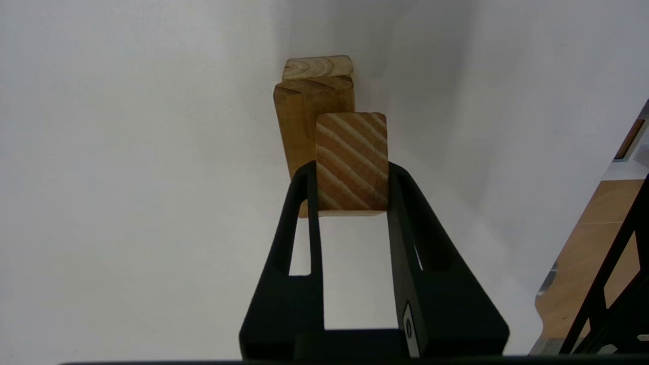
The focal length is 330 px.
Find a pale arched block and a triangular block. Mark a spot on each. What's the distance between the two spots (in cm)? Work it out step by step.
Pale arched block: at (318, 67), depth ≈ 13.3 cm
Triangular block: at (352, 152), depth ≈ 10.9 cm
Gap in the image plane ≈ 3.9 cm
Depth gap = 13.3 - 10.9 = 2.4 cm
Distance = sqrt(gap in the image plane^2 + depth gap^2) = sqrt(3.9^2 + 2.4^2) = 4.6 cm
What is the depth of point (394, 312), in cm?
27.6
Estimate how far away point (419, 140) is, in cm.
17.8
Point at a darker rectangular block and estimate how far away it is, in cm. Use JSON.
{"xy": [296, 116], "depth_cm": 11.5}
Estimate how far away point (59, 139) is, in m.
0.177
